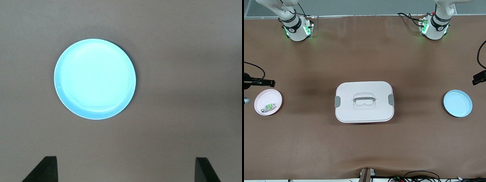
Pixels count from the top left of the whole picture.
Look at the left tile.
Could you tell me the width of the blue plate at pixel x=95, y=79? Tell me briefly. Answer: Somewhere near 18.7 cm.
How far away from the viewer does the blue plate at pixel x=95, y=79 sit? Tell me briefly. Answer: Depth: 54.3 cm.
